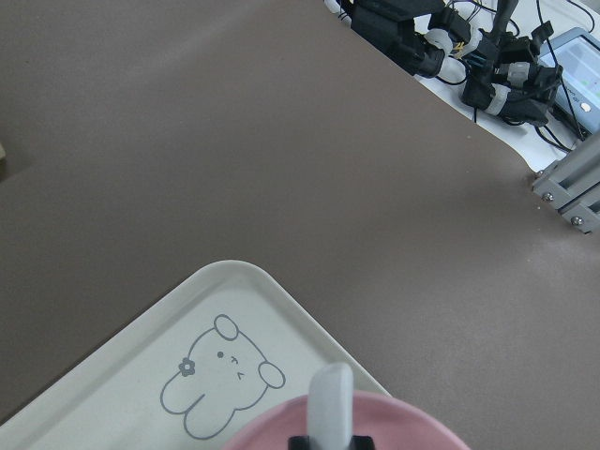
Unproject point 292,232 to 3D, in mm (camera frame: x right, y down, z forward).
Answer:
(-6, 3, 328)

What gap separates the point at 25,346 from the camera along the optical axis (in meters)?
0.248

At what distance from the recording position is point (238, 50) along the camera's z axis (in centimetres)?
40.8

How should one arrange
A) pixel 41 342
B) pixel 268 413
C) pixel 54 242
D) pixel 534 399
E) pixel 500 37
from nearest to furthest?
1. pixel 268 413
2. pixel 41 342
3. pixel 54 242
4. pixel 534 399
5. pixel 500 37

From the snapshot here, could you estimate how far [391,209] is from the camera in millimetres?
362

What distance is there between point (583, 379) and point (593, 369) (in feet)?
0.047

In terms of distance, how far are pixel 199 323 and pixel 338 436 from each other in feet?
0.476

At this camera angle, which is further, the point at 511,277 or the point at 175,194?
the point at 511,277

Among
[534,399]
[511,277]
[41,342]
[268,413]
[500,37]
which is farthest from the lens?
[500,37]

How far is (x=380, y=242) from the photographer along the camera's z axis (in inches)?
13.53

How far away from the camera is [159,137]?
1.111 feet

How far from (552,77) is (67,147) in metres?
0.614

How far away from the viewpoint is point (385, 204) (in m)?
0.363

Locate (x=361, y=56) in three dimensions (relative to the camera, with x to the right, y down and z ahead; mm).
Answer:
(62, -175, 447)

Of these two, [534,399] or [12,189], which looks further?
[534,399]

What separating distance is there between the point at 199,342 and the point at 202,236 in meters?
0.075

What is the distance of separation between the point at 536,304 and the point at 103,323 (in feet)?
1.059

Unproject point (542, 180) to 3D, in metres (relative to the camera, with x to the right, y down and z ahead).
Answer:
(0.221, -0.043, 0.398)

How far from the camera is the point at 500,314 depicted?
1.113ft

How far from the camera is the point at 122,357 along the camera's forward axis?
25.6cm

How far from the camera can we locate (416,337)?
12.30 inches

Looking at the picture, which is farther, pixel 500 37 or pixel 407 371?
pixel 500 37

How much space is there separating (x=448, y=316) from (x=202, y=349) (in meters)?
0.181
